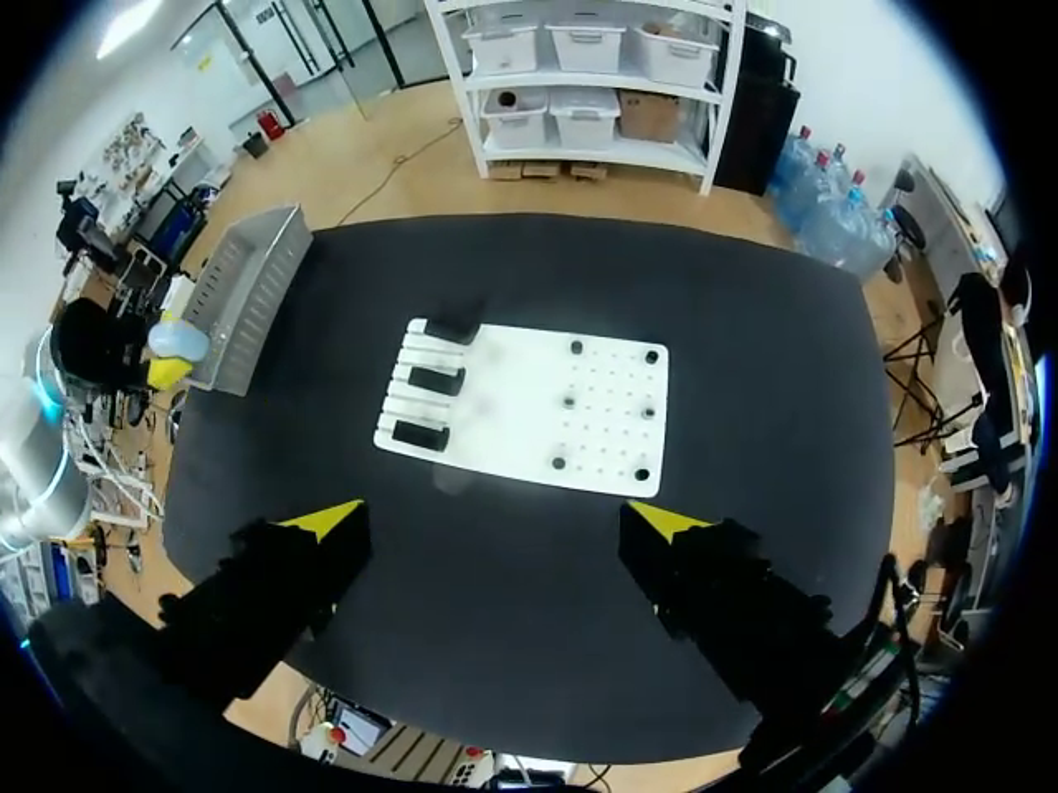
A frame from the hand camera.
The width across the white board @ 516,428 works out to 154 mm.
